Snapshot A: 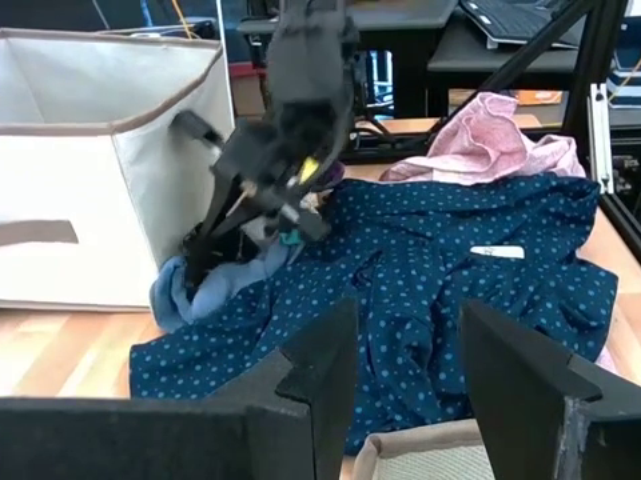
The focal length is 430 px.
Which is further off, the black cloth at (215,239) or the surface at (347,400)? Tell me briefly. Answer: The black cloth at (215,239), I'd say.
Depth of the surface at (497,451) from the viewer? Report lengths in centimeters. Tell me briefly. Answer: Somewhere near 7.7 centimeters.
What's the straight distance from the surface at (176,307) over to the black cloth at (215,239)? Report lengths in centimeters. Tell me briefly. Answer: About 7.6 centimeters.
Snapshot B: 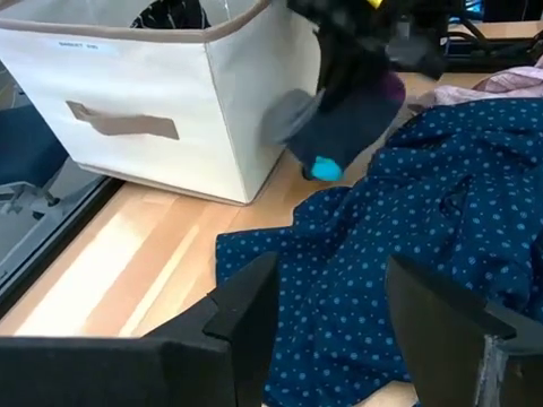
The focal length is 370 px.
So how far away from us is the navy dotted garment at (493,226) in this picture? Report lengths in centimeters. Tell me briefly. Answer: Roughly 25.9 centimeters from the viewpoint.
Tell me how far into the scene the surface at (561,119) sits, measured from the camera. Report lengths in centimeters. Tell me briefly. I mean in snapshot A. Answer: 66.5 centimeters, roughly.
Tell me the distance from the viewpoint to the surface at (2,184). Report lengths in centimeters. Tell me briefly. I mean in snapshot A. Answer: It's 38.6 centimeters away.
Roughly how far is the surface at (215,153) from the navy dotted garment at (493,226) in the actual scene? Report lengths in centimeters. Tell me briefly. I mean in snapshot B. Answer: It's about 27.0 centimeters.
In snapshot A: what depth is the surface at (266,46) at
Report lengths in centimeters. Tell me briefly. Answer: 104.4 centimeters from the camera.
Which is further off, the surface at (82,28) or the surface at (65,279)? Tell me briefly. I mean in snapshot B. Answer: The more distant is the surface at (65,279).
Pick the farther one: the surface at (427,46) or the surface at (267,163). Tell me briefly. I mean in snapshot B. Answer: Farther: the surface at (267,163)
